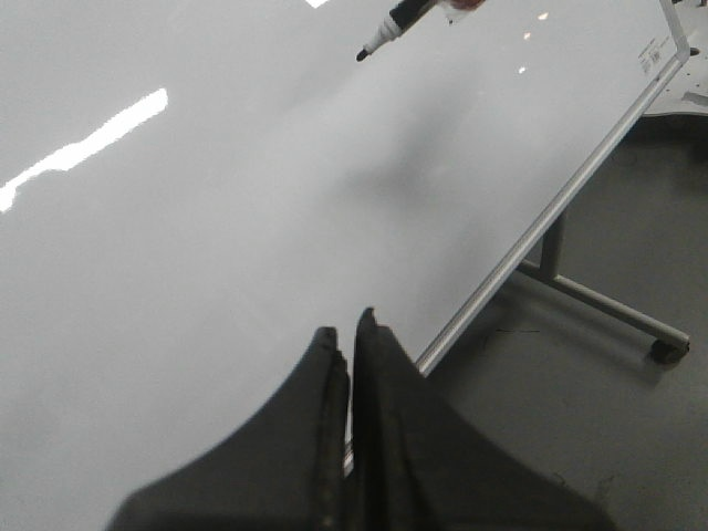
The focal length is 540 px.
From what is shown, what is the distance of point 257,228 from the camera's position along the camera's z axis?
383 millimetres

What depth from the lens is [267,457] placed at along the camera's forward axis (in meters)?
0.068

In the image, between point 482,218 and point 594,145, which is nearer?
point 482,218

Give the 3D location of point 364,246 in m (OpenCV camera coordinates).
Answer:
(0.008, 0.004, 0.432)

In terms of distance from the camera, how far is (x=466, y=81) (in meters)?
0.475

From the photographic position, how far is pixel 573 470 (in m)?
1.114

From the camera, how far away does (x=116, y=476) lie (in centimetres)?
34.1

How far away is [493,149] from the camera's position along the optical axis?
0.504 metres

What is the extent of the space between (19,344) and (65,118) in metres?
0.131

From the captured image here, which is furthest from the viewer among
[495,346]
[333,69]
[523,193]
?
[495,346]

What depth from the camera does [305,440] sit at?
0.073m

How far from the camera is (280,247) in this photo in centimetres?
39.2

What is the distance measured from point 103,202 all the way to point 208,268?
0.250ft

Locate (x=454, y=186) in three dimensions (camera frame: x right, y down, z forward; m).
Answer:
(0.088, -0.048, 0.480)

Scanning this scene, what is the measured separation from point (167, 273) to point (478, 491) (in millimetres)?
319

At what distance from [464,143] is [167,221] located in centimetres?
26.4

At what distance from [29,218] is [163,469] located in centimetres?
17.9

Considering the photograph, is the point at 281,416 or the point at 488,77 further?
the point at 488,77

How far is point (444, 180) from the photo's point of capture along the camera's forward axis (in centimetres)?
47.3

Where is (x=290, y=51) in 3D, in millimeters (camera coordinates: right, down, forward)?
(-46, -135, 387)

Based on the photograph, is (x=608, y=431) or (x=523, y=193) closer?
(x=523, y=193)

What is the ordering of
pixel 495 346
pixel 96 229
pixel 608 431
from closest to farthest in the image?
pixel 96 229 < pixel 608 431 < pixel 495 346

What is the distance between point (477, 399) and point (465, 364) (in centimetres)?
9.4
